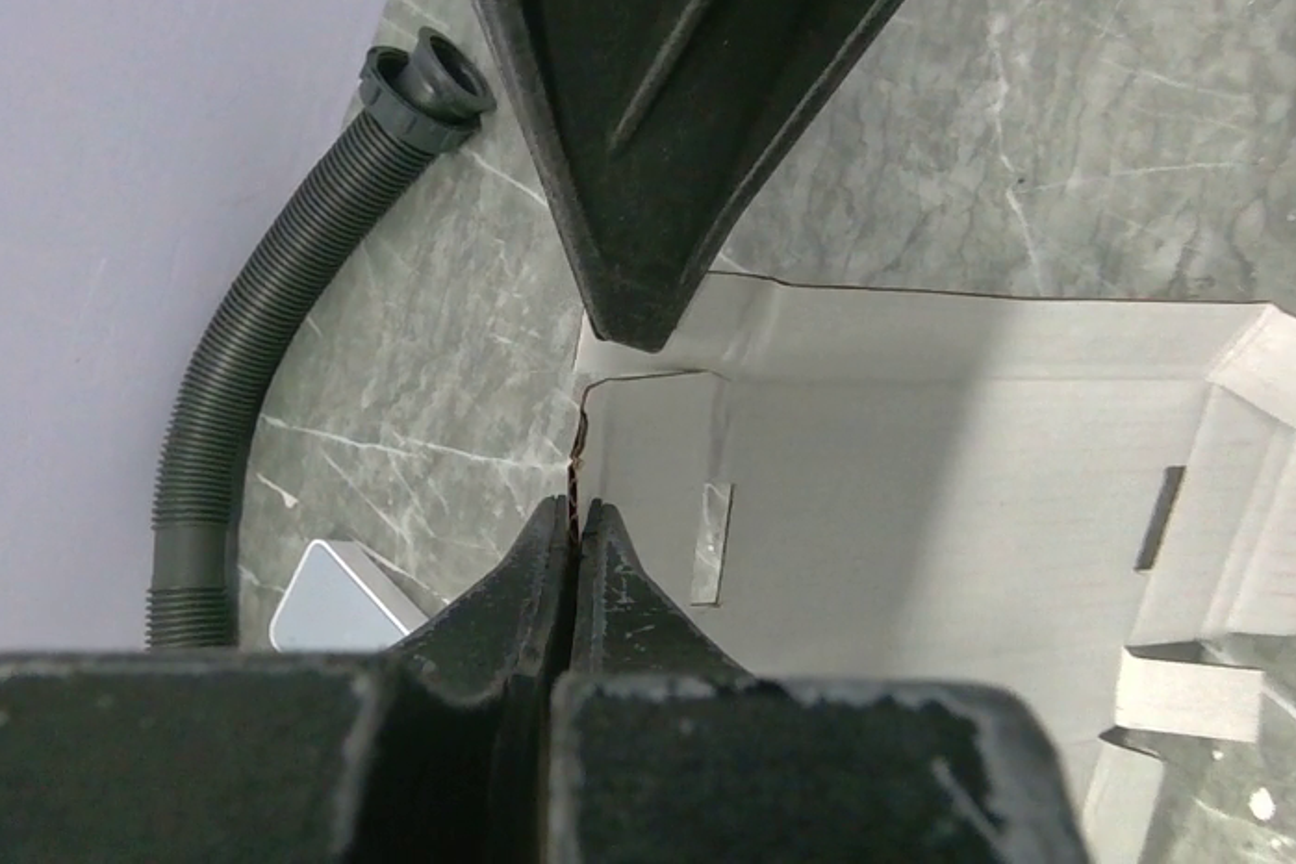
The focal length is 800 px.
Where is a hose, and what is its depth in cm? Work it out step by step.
Location: (425, 95)
Edge pixels: (147, 633), (438, 33)
Apparent size = √((438 − 147)² + (633 − 33)²) = 667 px
Physical size ≈ 39.8 cm
Distance from the camera = focal length × physical size / apparent size = 800 × 39.8 / 667 = 47.7 cm
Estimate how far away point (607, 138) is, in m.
0.12
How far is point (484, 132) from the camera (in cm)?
47.0
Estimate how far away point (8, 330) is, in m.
0.45
